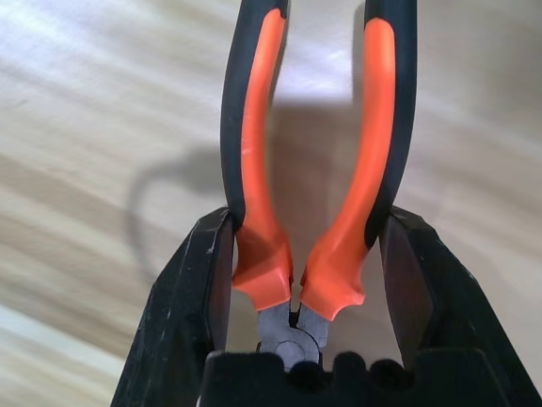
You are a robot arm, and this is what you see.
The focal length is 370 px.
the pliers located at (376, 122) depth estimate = 99mm.
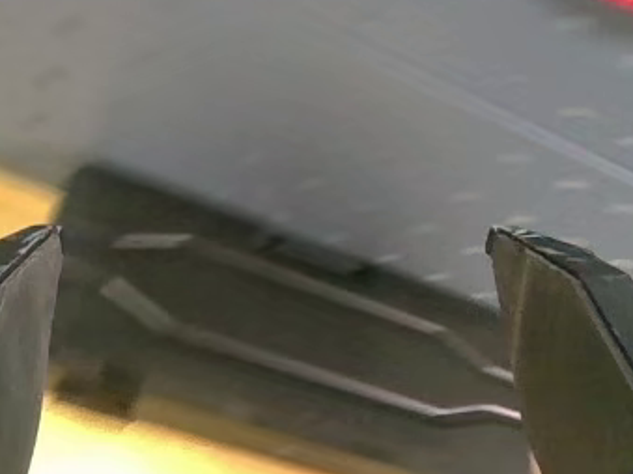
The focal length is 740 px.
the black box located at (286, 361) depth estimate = 258mm.
